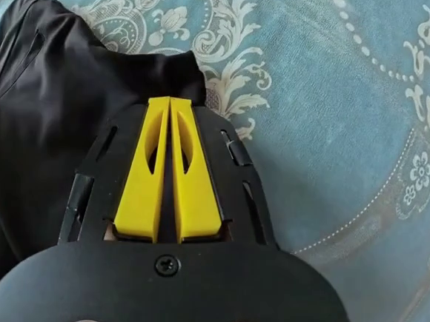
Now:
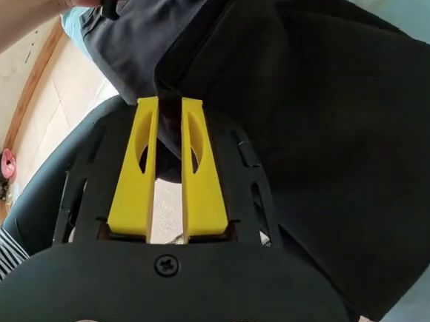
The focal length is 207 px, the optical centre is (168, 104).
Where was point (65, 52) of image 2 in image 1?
hidden
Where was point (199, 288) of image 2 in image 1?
on the gripper
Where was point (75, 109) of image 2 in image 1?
hidden
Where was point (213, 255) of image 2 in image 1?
on the gripper
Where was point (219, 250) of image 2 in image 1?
on the gripper
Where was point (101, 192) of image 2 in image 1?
on the gripper
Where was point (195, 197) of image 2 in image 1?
moved
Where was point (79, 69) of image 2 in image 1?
hidden
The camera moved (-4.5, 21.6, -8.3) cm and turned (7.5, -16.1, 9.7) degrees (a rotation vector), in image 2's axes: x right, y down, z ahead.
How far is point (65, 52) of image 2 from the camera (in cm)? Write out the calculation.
In image 1: hidden, so can't triangulate
Depth by eye ≈ 198.6 cm
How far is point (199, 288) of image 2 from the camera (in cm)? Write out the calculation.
In image 1: it moves with the camera, so can't triangulate
Depth by eye ≈ 3.9 cm
